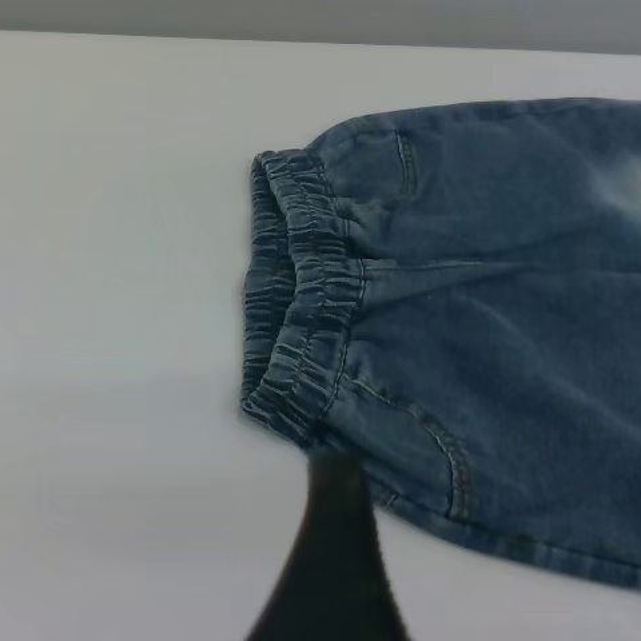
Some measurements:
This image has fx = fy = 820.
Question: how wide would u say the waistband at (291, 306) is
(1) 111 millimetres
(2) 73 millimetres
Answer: (2) 73 millimetres

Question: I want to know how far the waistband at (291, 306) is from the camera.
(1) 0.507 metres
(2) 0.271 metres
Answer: (1) 0.507 metres

